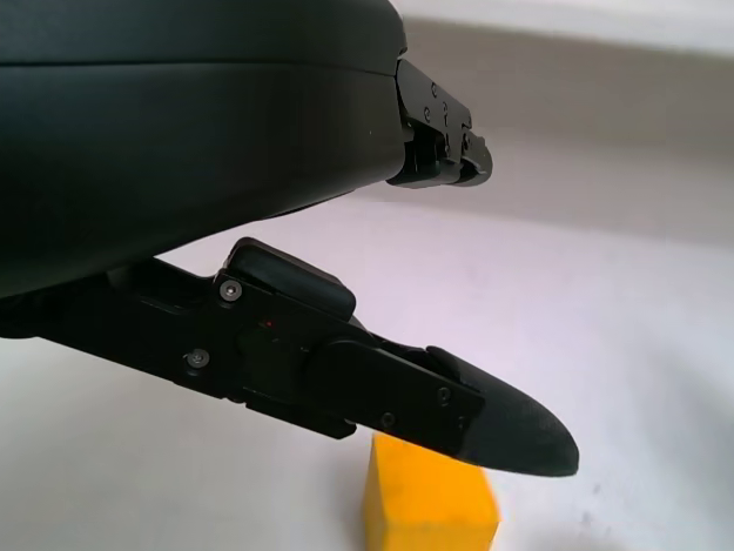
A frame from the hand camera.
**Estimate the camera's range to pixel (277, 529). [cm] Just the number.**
22.0

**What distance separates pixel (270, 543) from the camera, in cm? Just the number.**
21.5

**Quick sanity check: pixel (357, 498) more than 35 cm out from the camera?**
no

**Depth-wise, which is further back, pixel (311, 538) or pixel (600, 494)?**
pixel (600, 494)

